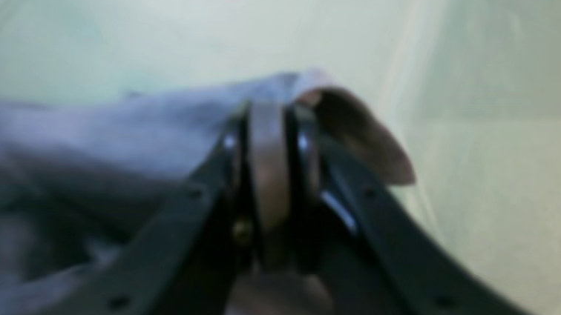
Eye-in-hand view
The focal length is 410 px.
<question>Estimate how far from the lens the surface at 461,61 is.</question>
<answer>approximately 25.5 centimetres</answer>
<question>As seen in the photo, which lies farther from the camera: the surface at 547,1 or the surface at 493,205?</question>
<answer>the surface at 547,1</answer>
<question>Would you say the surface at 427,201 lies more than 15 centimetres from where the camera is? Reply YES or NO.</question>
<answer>YES</answer>
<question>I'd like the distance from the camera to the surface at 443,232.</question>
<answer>approximately 21.6 centimetres</answer>
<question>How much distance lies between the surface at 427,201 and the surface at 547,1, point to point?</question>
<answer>approximately 17.2 centimetres</answer>
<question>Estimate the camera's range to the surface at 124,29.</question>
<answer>approximately 26.1 centimetres</answer>
